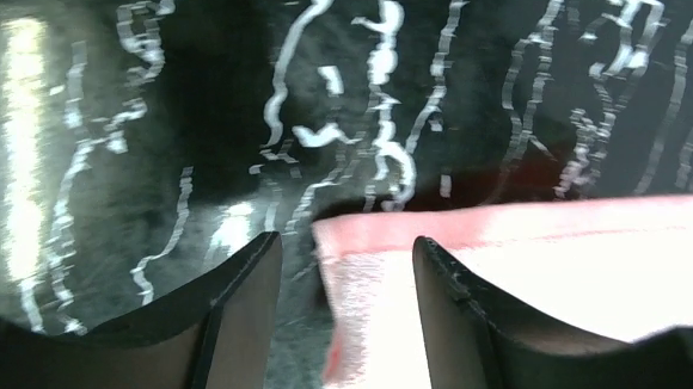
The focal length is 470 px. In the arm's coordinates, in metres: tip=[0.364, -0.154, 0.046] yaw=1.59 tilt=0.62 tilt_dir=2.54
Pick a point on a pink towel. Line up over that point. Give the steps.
Pink towel: at (626, 269)
Going straight down, the gripper lands at: (313, 206)
Error right in the image ≈ 0.124 m
Error up in the image ≈ -0.030 m
Image right, in the arm's axes = (cos(yaw), sin(yaw)) = (cos(1.59), sin(1.59)) = (-0.019, 1.000)
Image up, in the arm's axes = (-sin(yaw), cos(yaw)) = (-1.000, -0.019)
Move = error right × image right + error up × image up = 0.124 × (-0.019, 1.000) + (-0.030) × (-1.000, -0.019) = (0.028, 0.125) m
Goal = tip + move = (0.364, -0.154) + (0.028, 0.125) = (0.392, -0.029) m
Distance to move = √(0.028² + 0.125²) = 0.128 m
Lined up already (within 0.02 m)? 0.128 ≥ 0.02, so no
